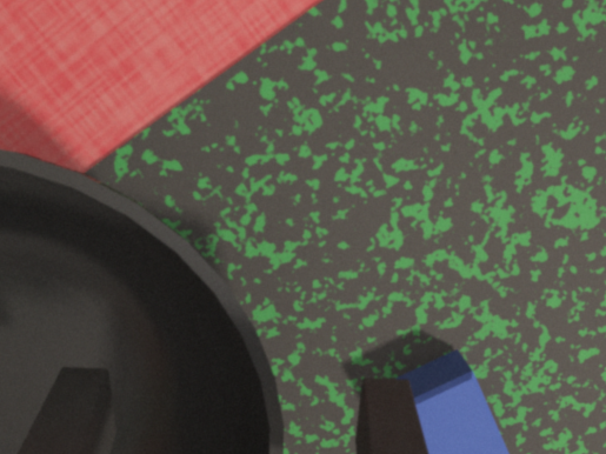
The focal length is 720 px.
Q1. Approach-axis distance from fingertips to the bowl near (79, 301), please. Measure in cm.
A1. About 3 cm

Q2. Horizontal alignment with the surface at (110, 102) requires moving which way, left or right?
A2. Left

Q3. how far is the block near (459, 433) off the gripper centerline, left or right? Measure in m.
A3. Right 0.06 m

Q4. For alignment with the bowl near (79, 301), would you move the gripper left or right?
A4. Left

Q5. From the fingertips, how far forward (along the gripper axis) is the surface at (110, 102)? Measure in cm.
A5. About 5 cm

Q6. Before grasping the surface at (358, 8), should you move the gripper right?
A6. Yep

